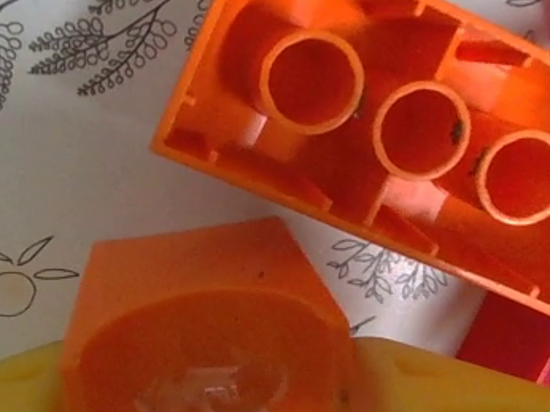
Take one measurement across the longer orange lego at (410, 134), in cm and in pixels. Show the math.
Actual size ≈ 3.1 cm
Edge pixels: (362, 236), (469, 13)
Size in the image = √((469 − 362)² + (236 − 13)²) = 247 px
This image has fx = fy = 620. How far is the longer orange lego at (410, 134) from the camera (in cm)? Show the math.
Depth = focal length × actual size ÷ size in the image = 620 × 3.1 ÷ 247 = 7.8 cm
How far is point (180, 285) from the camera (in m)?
0.08
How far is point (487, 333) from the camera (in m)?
0.10
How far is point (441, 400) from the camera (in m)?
0.07
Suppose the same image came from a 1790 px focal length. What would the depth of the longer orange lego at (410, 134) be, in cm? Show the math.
Depth = focal length × actual size ÷ size in the image = 1790 × 3.1 ÷ 247 = 22.5 cm
